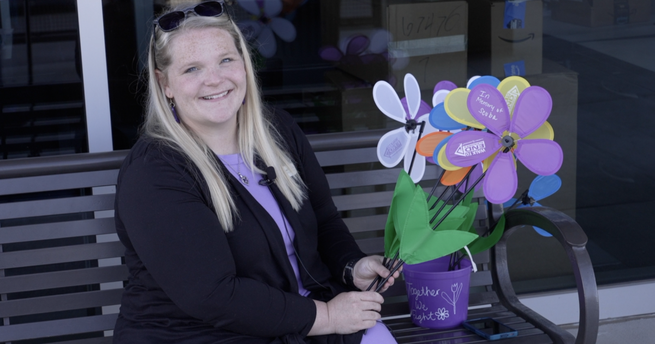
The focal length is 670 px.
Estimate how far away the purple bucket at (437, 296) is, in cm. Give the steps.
Edge pixels: (441, 257), (440, 328)
Actual size ~ 21.0 cm
Size in pixels = sqrt((441 - 440)**2 + (328 - 257)**2) = 71 px
Depth = focal length * actual size / size in pixels = 670 * 21.0 / 71 = 198.2 cm
